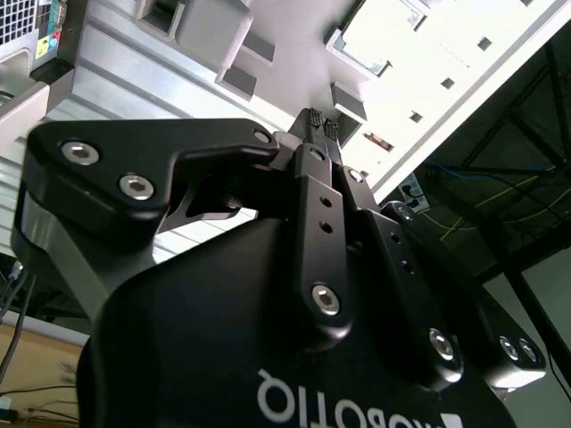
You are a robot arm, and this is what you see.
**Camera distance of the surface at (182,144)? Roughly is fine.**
9 centimetres

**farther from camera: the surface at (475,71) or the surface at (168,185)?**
the surface at (475,71)

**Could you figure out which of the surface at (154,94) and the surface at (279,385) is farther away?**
the surface at (154,94)

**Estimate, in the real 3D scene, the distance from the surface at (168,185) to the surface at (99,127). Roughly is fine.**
2 centimetres

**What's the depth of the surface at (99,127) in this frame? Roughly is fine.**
8 centimetres

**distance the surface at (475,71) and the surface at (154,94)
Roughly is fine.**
30 centimetres

